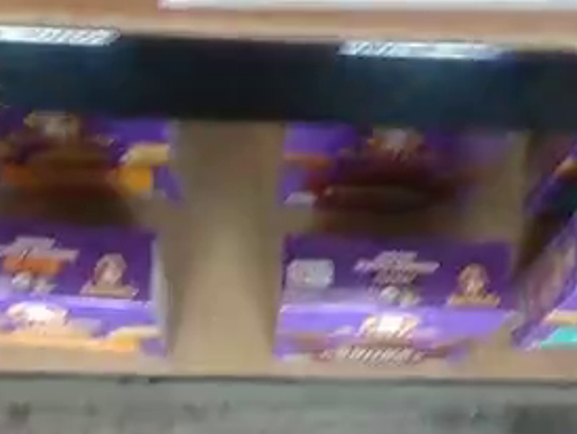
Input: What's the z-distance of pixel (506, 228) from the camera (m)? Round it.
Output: Pixel (506, 228) sits about 0.97 meters away.
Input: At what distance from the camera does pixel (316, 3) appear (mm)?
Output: About 299 millimeters.
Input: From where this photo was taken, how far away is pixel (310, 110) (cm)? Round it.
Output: Somewhere near 35 centimeters.
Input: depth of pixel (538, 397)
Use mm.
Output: Roughly 1010 millimeters.
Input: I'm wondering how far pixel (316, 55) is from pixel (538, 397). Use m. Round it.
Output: Roughly 0.73 meters.
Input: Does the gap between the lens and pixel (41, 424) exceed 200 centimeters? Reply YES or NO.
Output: NO
